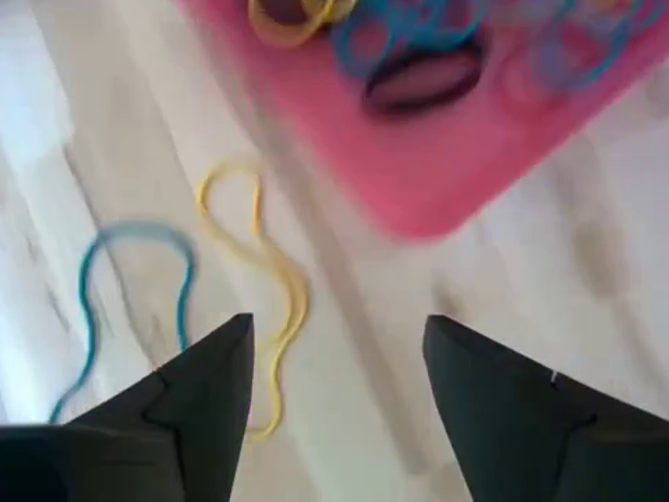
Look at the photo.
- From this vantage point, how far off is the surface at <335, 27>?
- 21.9cm
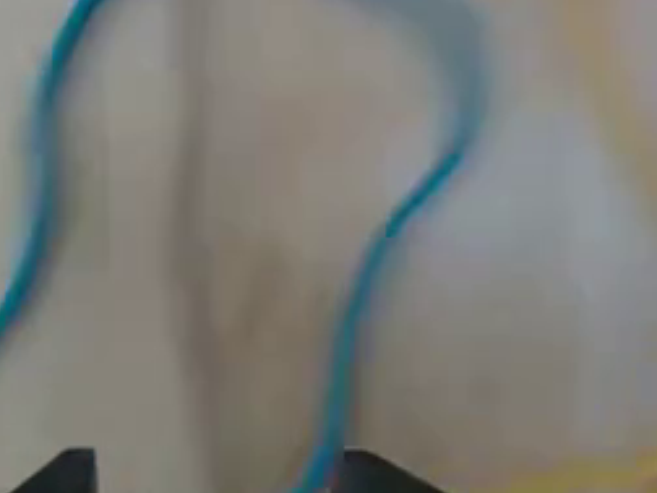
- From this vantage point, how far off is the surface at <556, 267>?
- 13.6cm
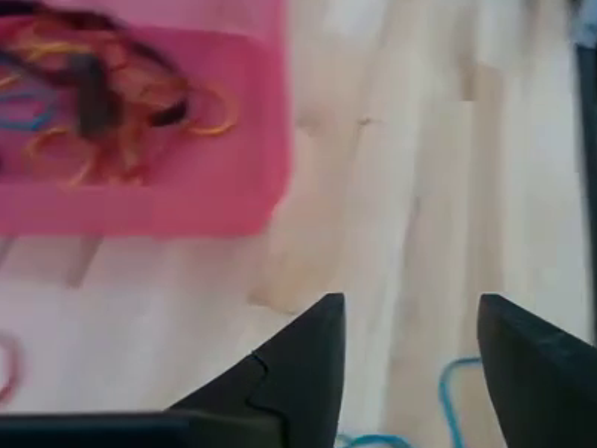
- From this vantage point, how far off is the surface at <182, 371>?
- 26.6cm
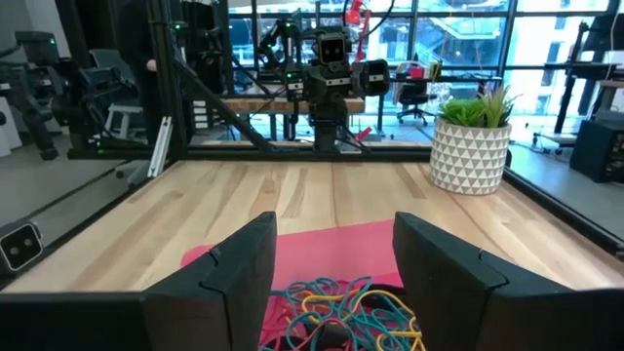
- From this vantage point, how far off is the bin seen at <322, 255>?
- 35.4cm
